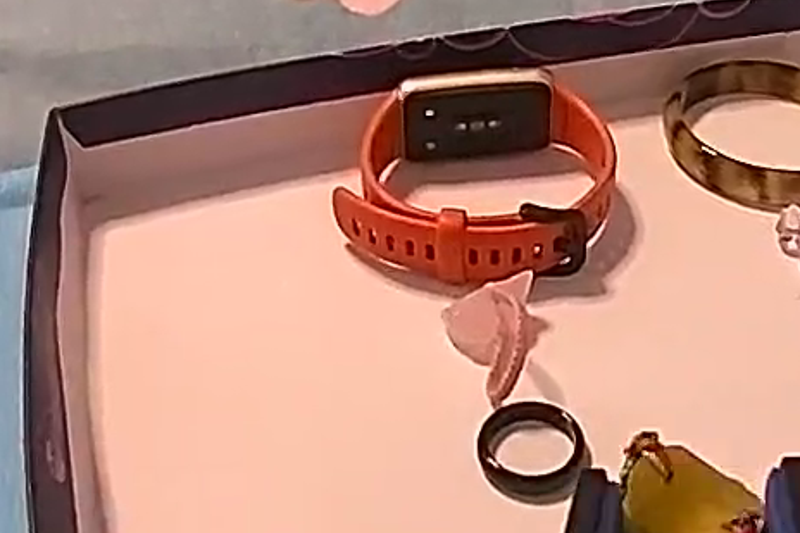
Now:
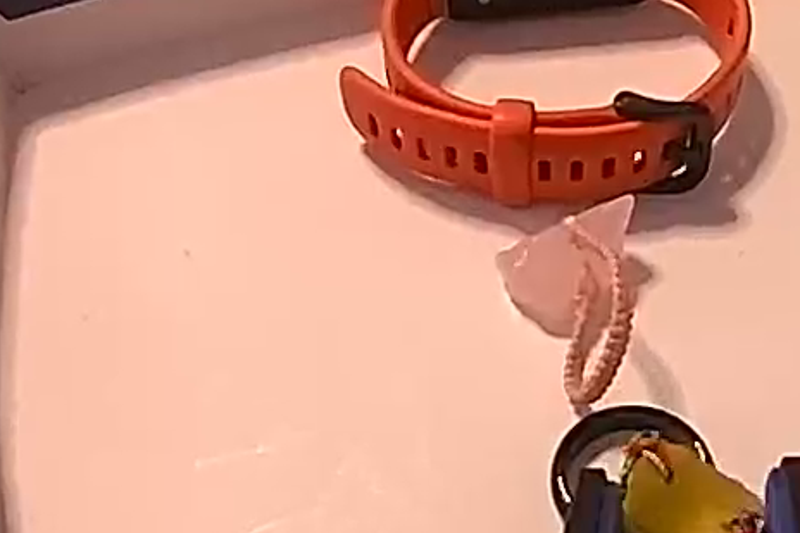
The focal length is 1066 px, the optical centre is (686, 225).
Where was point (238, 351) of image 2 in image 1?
[264, 373]
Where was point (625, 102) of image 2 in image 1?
[527, 210]
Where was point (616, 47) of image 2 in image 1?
[523, 178]
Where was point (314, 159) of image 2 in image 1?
[312, 253]
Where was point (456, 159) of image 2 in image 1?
[413, 249]
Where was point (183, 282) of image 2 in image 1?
[223, 330]
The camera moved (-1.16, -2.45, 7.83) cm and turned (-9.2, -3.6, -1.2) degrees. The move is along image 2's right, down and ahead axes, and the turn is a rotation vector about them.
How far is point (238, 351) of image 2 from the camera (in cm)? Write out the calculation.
Match in image 1: (264, 373)
Lens distortion: too large to triangulate
Depth ≈ 15.1 cm
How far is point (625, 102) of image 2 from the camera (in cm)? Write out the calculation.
Match in image 1: (527, 210)
Lens distortion: small
With the camera's turn undone = (527, 210) rotated by (9.2, 3.6, 1.2) degrees = (595, 35)
Shift in y = 35 - 102 = -67 px
Pixels from centre = 35 - 225 = -190 px
Depth = (focal length * move down - pixels from centre * move ahead) / shift = (1066 * (-2.45) - (-190) * 7.83) / (-67) = (-2611.7 - (-1487.7)) / (-67) = -1124 / (-67) = 16.8 cm
